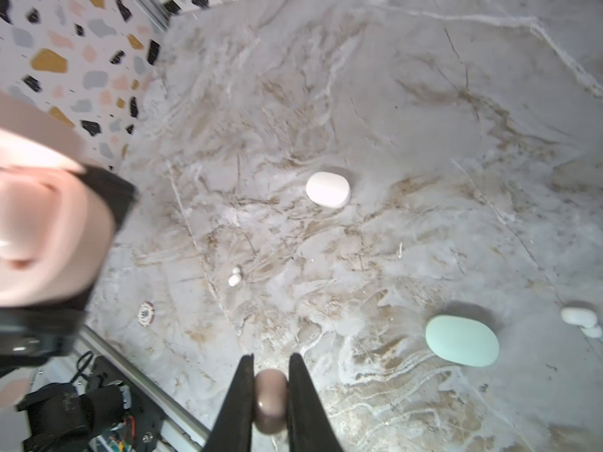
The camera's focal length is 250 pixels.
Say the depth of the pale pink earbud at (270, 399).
Maybe 0.076 m.

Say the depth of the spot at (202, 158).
Maybe 0.469 m.

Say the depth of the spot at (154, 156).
Maybe 0.520 m.

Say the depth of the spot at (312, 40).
Maybe 0.433 m.

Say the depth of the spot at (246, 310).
Maybe 0.377 m.

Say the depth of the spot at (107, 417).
Maybe 0.367 m.

